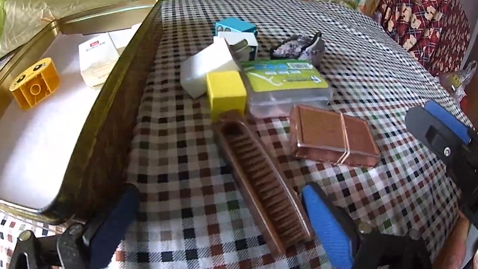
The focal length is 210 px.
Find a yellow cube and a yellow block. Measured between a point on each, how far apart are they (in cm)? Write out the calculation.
Yellow cube: at (226, 90), depth ≈ 13.9 cm
Yellow block: at (47, 83), depth ≈ 16.0 cm
Offset in the image plane ≈ 19.2 cm
Depth offset = 16.0 − 13.9 = 2.1 cm
Straight-line distance = √(offset in the image plane² + depth offset²) = √(19.2² + 2.1²) = 19.3 cm
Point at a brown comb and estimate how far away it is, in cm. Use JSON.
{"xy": [274, 206], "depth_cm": 10.5}
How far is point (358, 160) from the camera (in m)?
0.123
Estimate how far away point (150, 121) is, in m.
0.154
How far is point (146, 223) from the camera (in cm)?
10.4
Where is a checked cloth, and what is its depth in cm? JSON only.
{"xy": [192, 267], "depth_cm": 9.0}
